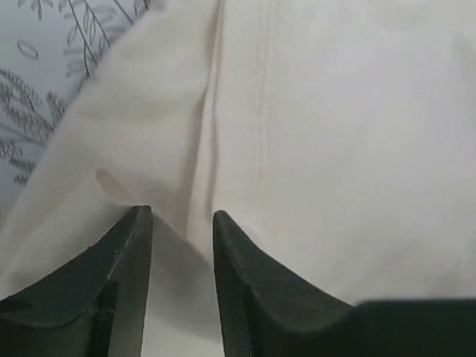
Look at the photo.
How far ahead of the fingertips is the cloth located at (343, 73), measured along the gripper's pointing direction?
[a] 3.2 cm [b] 6.7 cm
b

Does the ray from the fingers go within 4 cm of the cloth located at (343, 73)?
[a] Yes [b] No
b

